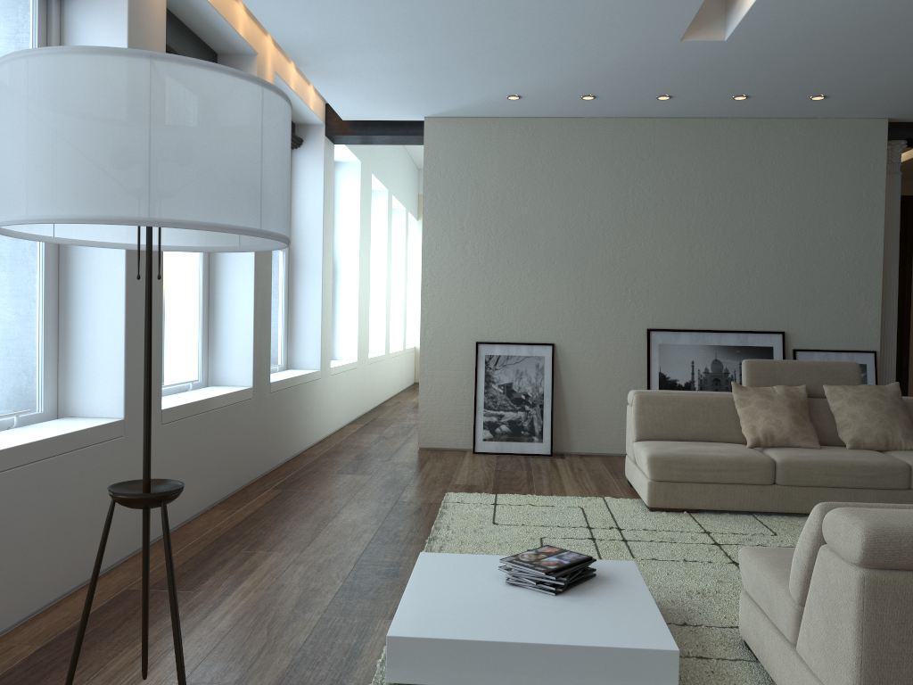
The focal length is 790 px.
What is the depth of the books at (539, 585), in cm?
305.4
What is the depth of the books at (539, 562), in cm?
305.3
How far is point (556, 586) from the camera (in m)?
3.033
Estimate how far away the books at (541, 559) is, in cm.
305.2
